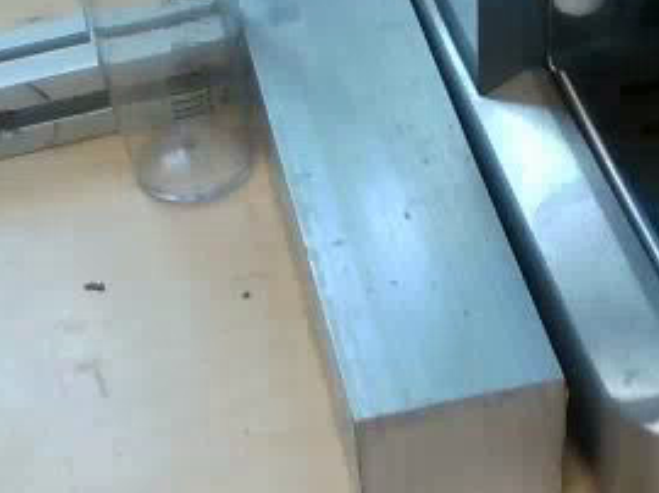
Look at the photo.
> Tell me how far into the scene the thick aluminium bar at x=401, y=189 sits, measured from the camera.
0.397 m.
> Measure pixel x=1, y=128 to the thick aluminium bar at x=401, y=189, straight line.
0.165 m.
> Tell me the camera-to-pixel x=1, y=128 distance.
0.497 m.
